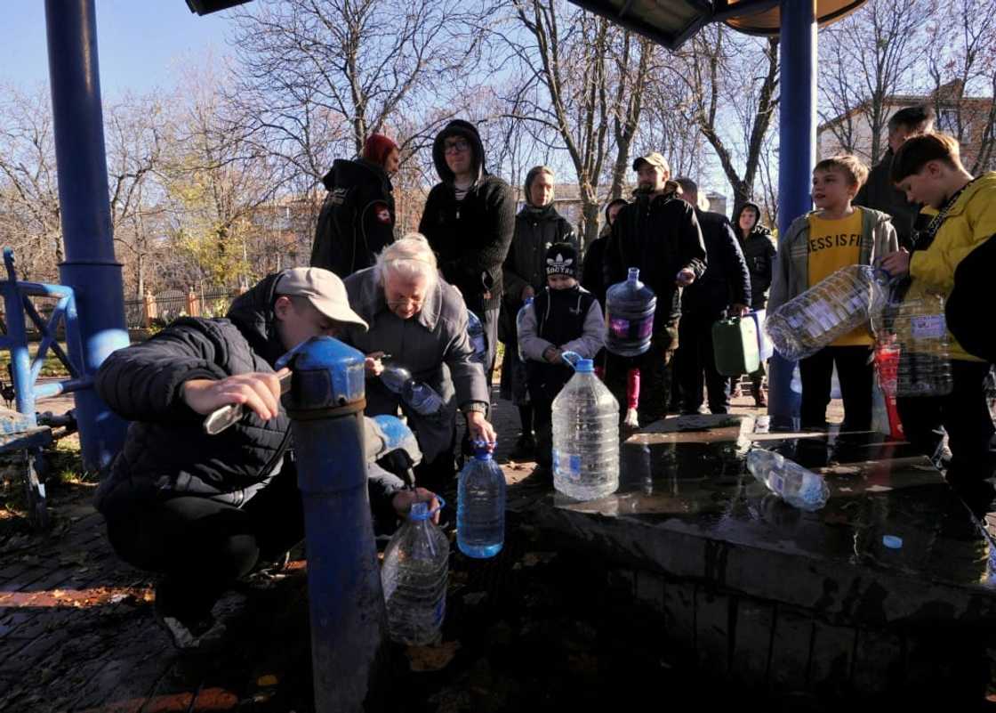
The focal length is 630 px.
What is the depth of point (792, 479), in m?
2.305
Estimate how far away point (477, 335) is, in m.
4.043
